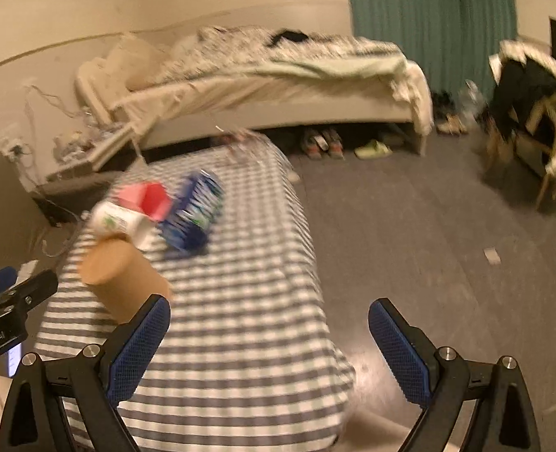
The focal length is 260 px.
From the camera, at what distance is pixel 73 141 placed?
3.073ft

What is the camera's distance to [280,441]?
153mm

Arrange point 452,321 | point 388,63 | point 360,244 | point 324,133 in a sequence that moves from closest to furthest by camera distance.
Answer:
1. point 452,321
2. point 360,244
3. point 388,63
4. point 324,133

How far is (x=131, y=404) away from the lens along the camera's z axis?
17.6 cm

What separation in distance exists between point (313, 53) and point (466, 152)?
52.40 inches

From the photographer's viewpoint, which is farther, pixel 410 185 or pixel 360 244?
pixel 410 185

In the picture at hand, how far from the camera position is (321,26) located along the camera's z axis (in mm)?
2063

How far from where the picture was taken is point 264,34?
149.7cm

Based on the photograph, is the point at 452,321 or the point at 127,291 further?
the point at 452,321

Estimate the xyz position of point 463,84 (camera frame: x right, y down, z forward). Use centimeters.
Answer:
(242.8, -183.1, 227.5)

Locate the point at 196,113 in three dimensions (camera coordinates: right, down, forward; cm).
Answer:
(-46.4, -65.0, 131.4)

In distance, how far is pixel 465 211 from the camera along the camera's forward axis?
3.389 feet

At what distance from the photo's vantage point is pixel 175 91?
123.3cm

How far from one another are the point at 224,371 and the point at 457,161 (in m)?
1.85

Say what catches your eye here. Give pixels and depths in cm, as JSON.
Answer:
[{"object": "cup", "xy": [121, 275], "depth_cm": 20.6}]

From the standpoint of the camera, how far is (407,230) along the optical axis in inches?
39.33

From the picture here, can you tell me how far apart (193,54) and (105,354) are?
72.95 inches

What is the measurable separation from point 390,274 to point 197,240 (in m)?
0.76
